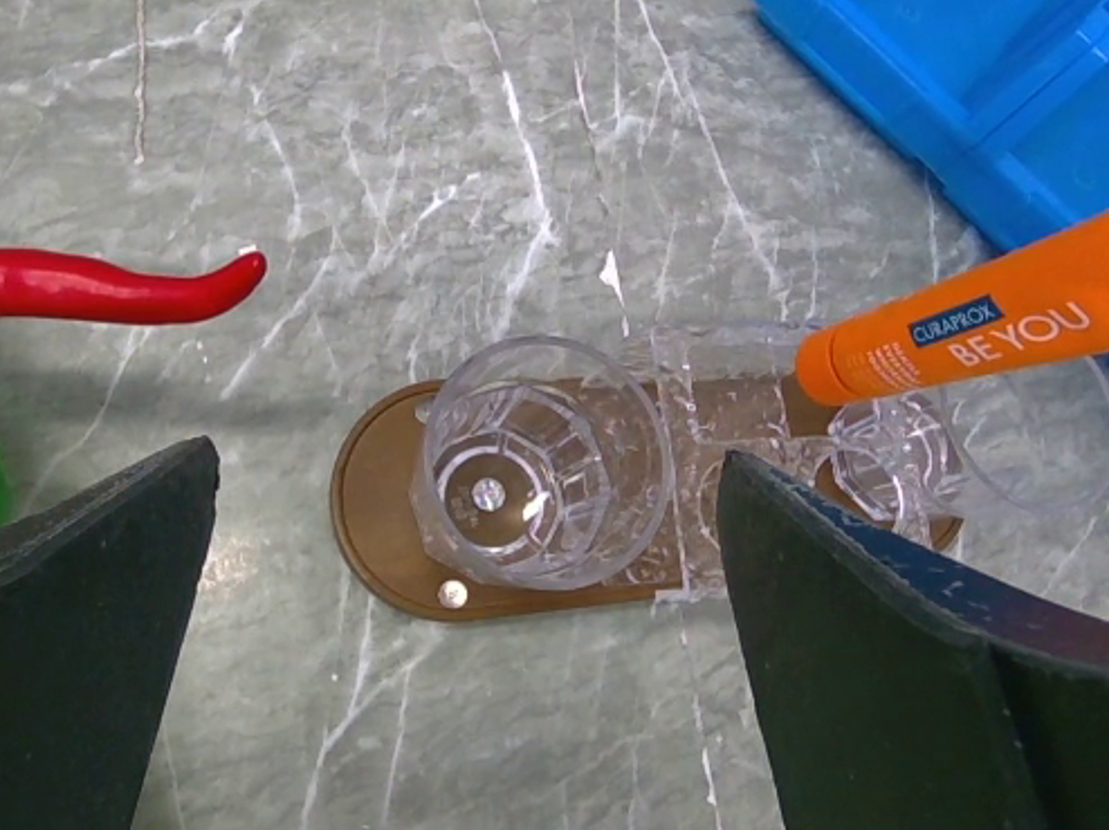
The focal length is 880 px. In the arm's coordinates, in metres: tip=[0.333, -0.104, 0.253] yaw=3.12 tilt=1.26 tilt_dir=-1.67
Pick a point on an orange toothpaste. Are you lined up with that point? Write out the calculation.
Orange toothpaste: at (1098, 288)
Where the gripper would land if lowered vertically: (339, 605)
Gap right in the picture ≈ 0.163 m
Gap up in the picture ≈ 0.062 m
Picture right, in the arm's axes = (cos(yaw), sin(yaw)) = (cos(3.12), sin(3.12)) = (-1.000, 0.022)
Picture up, in the arm's axes = (-sin(yaw), cos(yaw)) = (-0.022, -1.000)
Move = gap right × picture right + gap up × picture up = 0.163 × (-1.000, 0.022) + 0.062 × (-0.022, -1.000) = (-0.164, -0.058) m
Target = tip + move = (0.333, -0.104) + (-0.164, -0.058) = (0.169, -0.162) m
Distance to move = √((-0.164)² + (-0.058)²) = 0.174 m
Lined up (within 0.02 m)? 0.174 ≥ 0.02, so no
